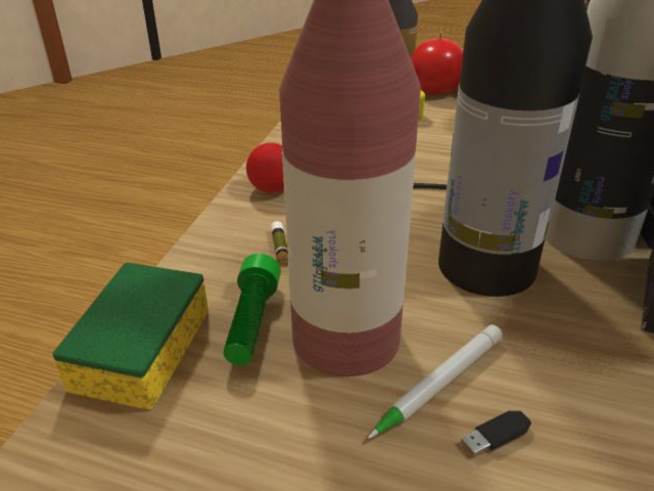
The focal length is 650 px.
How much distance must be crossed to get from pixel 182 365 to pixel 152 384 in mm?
39

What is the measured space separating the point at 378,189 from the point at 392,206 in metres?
0.017

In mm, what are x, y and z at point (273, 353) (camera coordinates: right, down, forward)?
(-37, 75, 447)

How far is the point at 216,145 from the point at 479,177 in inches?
80.49

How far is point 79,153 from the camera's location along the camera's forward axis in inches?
92.79

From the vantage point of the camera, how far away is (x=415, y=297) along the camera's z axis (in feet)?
1.621

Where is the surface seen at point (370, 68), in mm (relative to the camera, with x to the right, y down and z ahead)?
(21, -86, 316)

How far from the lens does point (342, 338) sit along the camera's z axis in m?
0.409

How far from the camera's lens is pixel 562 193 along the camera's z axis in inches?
20.39

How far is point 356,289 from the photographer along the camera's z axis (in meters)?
0.386

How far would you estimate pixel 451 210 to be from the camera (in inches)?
18.89

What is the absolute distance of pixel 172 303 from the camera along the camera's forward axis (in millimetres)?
434

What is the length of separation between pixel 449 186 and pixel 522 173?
61 millimetres

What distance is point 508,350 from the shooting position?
44.9 centimetres

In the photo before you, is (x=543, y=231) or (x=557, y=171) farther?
(x=543, y=231)

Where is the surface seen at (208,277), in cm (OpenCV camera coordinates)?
(-9.5, 2.6, 51.4)

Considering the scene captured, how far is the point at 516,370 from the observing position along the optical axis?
43.4 centimetres

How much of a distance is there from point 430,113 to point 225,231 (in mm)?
316

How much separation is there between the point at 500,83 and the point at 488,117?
0.077ft
